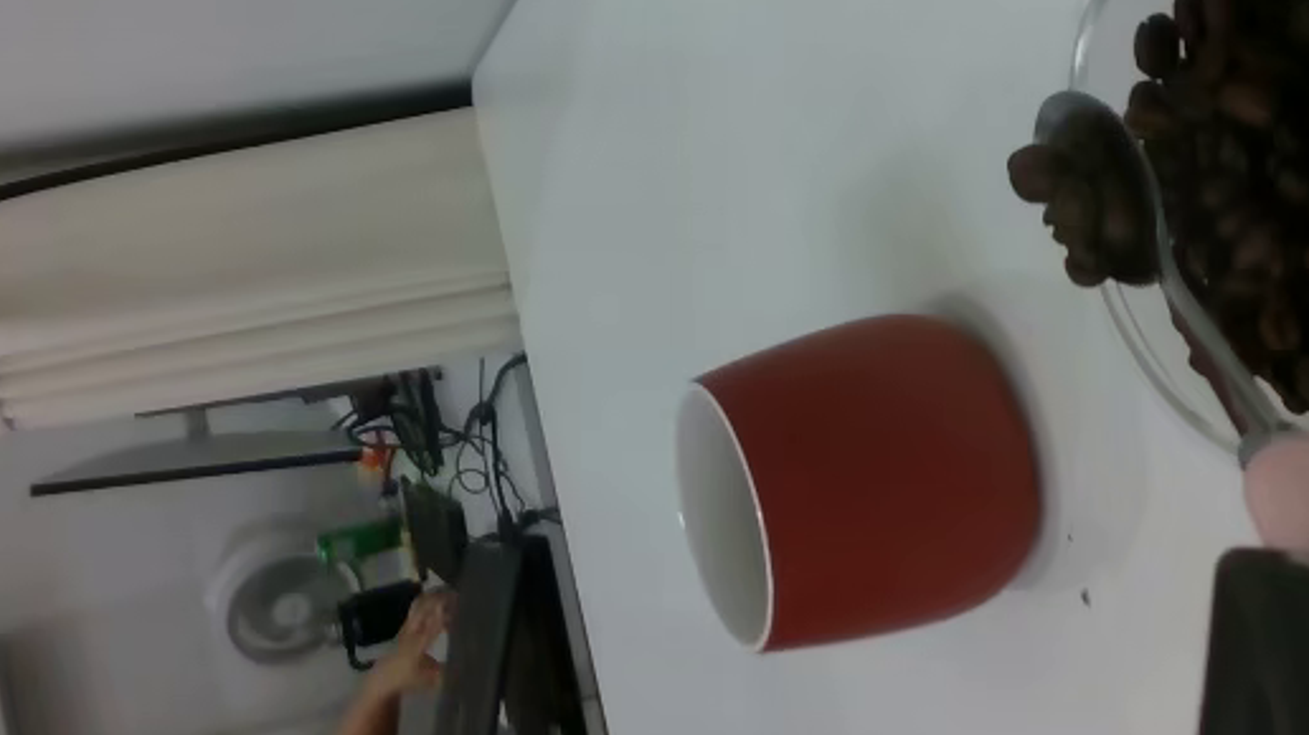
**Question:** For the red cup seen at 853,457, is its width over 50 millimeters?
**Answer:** Yes

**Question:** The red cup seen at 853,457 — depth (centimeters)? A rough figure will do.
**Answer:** 42 centimeters

